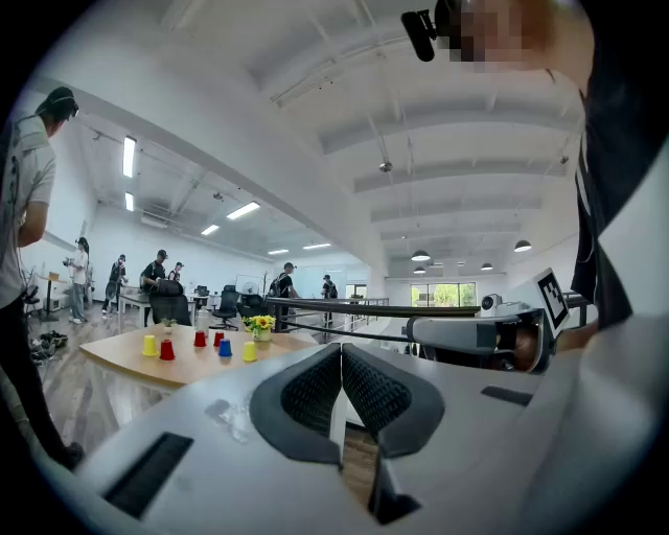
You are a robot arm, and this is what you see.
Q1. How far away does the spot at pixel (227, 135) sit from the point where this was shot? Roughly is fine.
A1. 1.0 m

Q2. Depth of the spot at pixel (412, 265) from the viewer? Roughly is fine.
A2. 5.9 m

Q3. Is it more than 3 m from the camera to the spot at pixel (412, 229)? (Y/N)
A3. Y

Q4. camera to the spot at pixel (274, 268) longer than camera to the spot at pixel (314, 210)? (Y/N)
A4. Y

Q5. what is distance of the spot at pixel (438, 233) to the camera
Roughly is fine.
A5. 4.8 m

